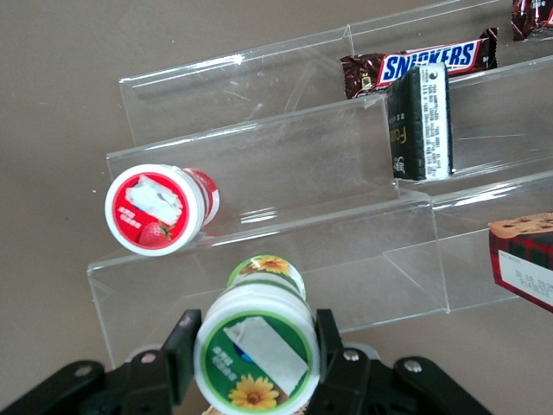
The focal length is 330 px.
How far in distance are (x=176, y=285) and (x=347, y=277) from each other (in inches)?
4.53

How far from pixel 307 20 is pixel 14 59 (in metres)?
0.31

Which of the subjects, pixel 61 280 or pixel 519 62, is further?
pixel 61 280

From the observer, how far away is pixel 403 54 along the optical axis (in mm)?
302

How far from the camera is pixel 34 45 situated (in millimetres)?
350

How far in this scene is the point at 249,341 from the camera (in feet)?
0.44

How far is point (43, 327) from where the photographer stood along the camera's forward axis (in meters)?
0.38

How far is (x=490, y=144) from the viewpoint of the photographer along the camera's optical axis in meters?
0.34

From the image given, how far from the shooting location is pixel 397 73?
30.4cm

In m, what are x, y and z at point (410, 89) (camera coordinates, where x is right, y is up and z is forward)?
(0.085, 0.077, 0.216)

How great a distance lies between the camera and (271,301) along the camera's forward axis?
13.6 cm

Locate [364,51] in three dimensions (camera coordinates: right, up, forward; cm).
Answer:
(8.8, 16.5, 34.8)

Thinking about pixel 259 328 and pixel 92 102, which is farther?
pixel 92 102

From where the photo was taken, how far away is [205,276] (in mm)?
223

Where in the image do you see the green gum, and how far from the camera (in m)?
[256, 354], 0.134 m

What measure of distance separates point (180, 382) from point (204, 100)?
300mm

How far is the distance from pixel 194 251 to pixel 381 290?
128mm

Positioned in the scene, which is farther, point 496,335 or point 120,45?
point 496,335
